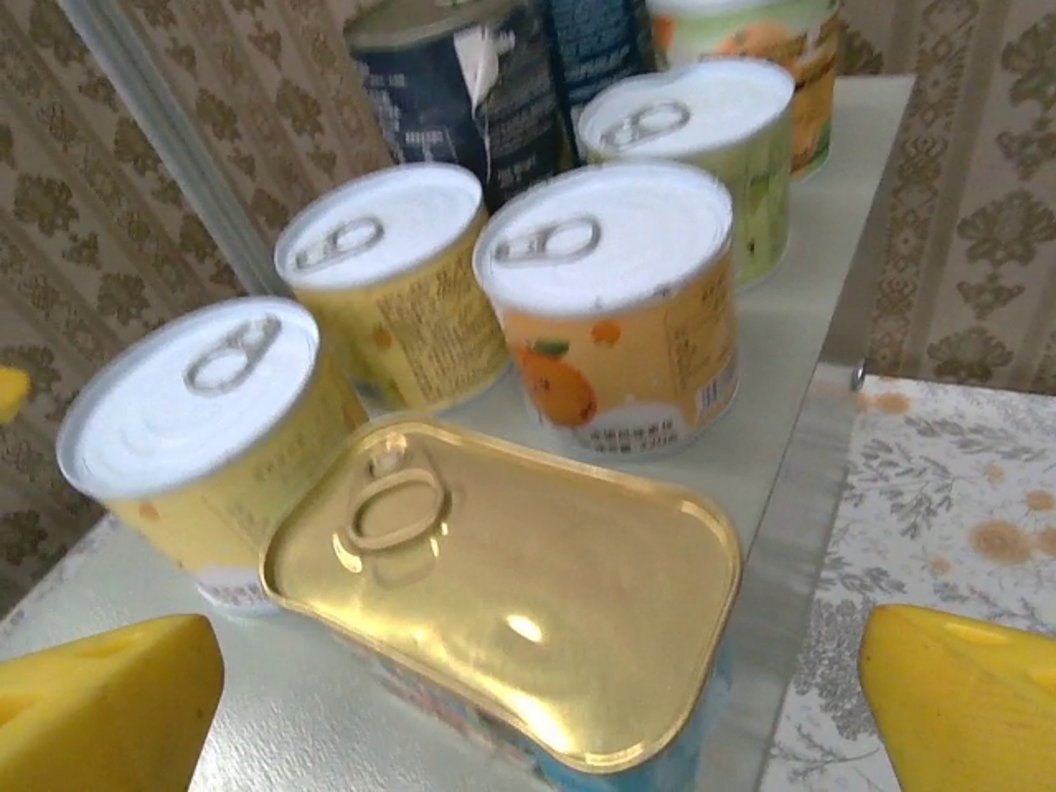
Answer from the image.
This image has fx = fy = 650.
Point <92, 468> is 60 mm above the shelf.
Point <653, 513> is 49 mm above the shelf.
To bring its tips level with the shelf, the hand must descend 70 mm.
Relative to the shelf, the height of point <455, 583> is 48 mm.
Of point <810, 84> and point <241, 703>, point <241, 703> is lower.
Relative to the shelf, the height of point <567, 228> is 59 mm.
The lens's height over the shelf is 159 mm.
